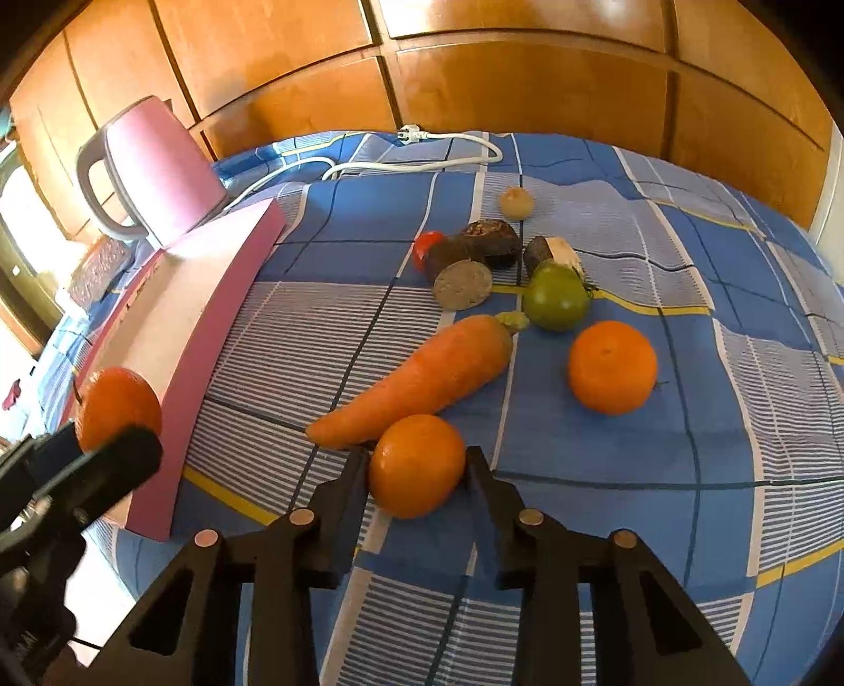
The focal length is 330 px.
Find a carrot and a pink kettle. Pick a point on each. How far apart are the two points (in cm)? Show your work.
Carrot: pixel (464, 355), depth ≈ 13.1 cm
Pink kettle: pixel (168, 189), depth ≈ 28.7 cm
Gap in the image plane ≈ 41.9 cm
Depth gap = 28.7 − 13.1 = 15.6 cm
Total distance = √(gap in the image plane² + depth gap²) = √(41.9² + 15.6²) = 44.7 cm
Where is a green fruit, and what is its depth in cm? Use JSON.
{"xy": [555, 301], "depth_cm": 14.4}
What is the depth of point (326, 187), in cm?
27.6
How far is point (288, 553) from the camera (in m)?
0.062
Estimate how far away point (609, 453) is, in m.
0.114
